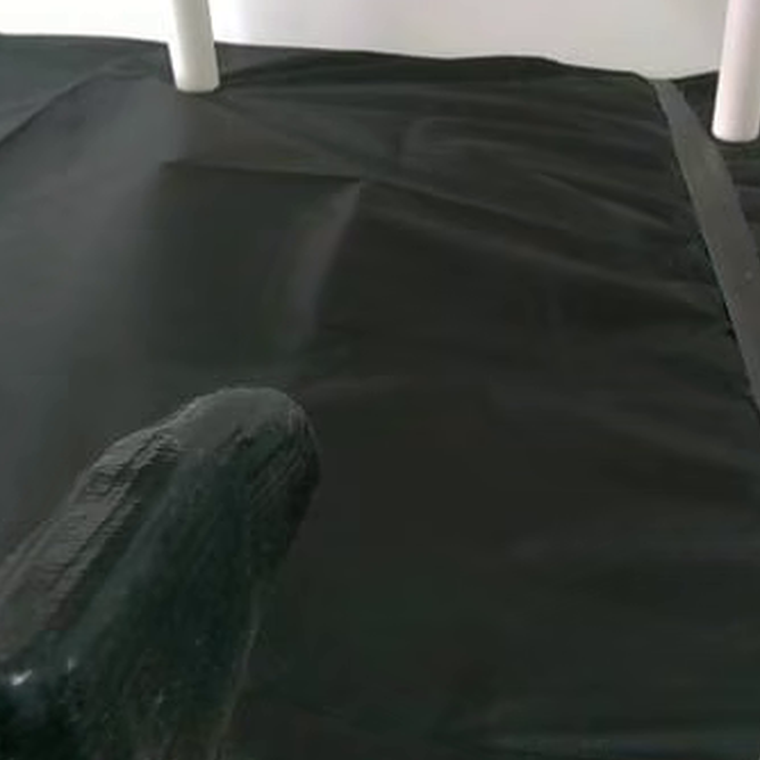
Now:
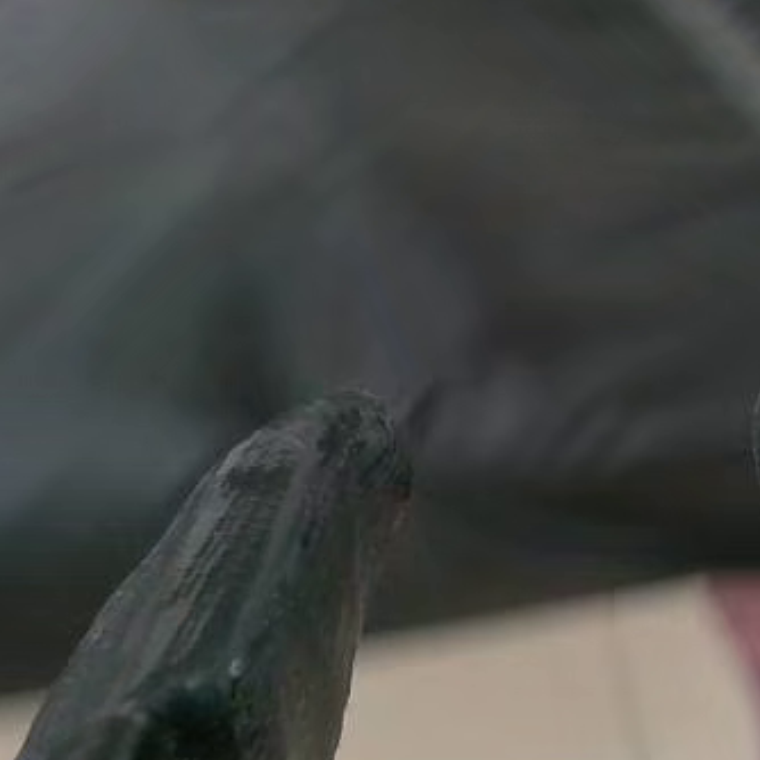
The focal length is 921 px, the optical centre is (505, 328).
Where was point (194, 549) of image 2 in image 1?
on the gripper
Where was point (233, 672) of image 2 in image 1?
on the gripper
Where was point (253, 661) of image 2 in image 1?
on the gripper
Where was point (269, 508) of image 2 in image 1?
on the gripper
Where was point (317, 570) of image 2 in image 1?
on the gripper
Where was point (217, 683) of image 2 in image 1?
on the gripper
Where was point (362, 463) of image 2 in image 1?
on the gripper
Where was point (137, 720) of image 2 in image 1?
on the gripper
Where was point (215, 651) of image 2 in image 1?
on the gripper
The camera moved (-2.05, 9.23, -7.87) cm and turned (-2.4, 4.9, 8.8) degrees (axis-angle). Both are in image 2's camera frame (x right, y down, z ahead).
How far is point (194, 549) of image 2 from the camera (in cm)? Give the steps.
Match in image 1: it moves with the camera, so can't triangulate
Depth by eye ≈ 6.8 cm
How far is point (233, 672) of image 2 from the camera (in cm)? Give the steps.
Match in image 1: it moves with the camera, so can't triangulate
Depth by eye ≈ 6.0 cm
